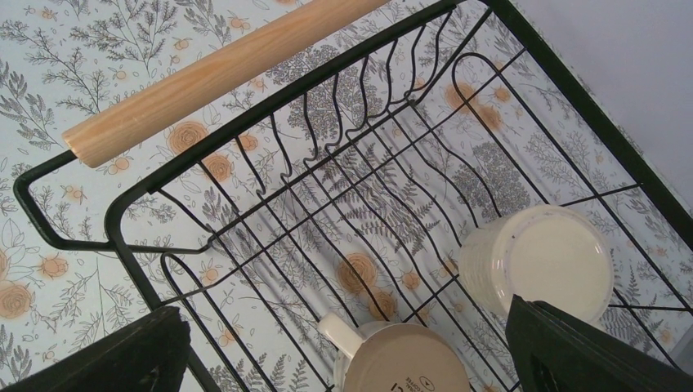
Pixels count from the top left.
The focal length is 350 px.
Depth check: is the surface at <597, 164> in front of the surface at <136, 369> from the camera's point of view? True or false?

False.

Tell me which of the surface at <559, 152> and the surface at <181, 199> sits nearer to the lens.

The surface at <181, 199>.

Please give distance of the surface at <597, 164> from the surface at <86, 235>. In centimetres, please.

56.2 centimetres.

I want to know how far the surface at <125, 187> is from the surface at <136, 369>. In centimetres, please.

31.0 centimetres.

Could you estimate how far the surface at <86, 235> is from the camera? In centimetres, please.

31.8 centimetres.

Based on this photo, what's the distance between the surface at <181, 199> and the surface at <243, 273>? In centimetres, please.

9.4 centimetres.

